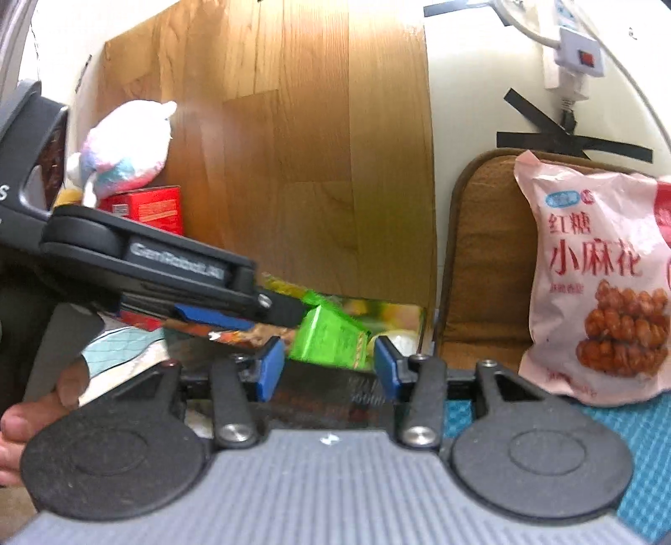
(1) Looking at this photo, what's the depth of pixel x=141, y=191 (centimeters)?
Solution: 35.9
(2) how much farther is pixel x=93, y=179 compared to pixel x=296, y=398
(in centimeters)
Solution: 11.6
(3) Which is farther from the spot the photo was taken from, pixel x=516, y=208 or pixel x=115, y=89?
Solution: pixel x=115, y=89
(4) What distance separates pixel x=488, y=46 from the camera (centimeters)?
Solution: 25.4
(5) What's the distance between pixel x=488, y=46 and pixel x=296, y=398 (centimeters)?
Solution: 40.1
(6) What distance is pixel x=540, y=139 from the camera at (centimeters)?
Solution: 26.6
